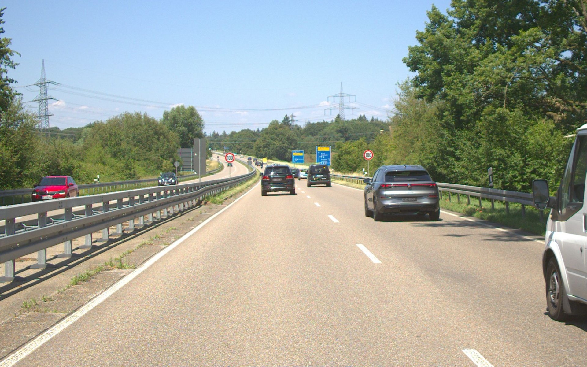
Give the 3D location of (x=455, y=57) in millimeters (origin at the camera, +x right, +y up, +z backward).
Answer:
(8166, 6088, -52312)

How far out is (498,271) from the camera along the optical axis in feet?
50.3

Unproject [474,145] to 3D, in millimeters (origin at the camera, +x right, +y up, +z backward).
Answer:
(8557, 1603, -49075)

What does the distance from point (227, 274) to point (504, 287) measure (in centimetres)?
394

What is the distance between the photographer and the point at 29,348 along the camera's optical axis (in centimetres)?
881

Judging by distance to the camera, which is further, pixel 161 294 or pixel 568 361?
pixel 161 294

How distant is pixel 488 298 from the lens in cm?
1221

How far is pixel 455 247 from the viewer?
771 inches

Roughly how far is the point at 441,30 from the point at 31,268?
42.4 meters

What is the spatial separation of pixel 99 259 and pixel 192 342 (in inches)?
339

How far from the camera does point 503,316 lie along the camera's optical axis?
1083 cm

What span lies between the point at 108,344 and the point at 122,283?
4918 millimetres

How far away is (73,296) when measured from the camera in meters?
12.4

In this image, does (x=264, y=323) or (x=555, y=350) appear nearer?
(x=555, y=350)

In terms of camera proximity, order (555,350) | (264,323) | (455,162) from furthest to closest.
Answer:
(455,162)
(264,323)
(555,350)

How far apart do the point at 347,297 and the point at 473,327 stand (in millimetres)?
2499

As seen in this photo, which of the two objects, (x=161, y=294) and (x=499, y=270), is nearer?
(x=161, y=294)

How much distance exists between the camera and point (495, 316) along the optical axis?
1085 cm

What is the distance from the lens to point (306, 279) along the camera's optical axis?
46.9 ft

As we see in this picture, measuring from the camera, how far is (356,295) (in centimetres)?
1265

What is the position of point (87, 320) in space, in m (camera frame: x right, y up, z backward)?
(-2.03, -1.40, -10.44)

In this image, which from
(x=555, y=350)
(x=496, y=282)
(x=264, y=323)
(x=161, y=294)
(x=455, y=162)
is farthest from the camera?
(x=455, y=162)

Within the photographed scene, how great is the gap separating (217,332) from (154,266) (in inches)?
254
